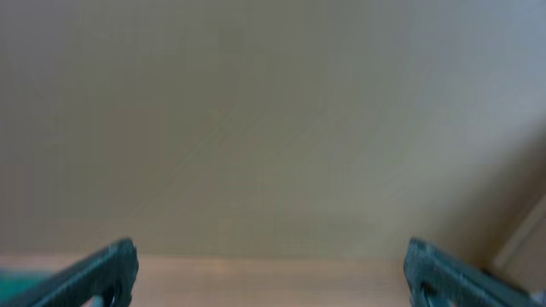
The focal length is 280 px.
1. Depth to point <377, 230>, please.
0.747 m
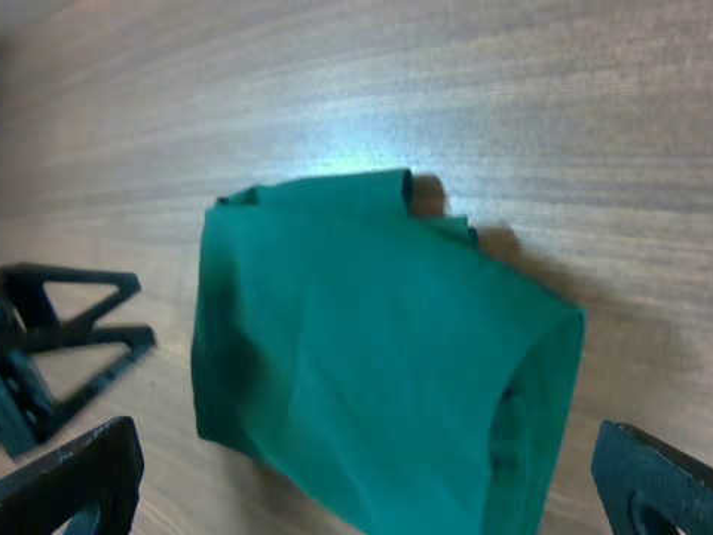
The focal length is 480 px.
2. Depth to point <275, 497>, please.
0.347 m
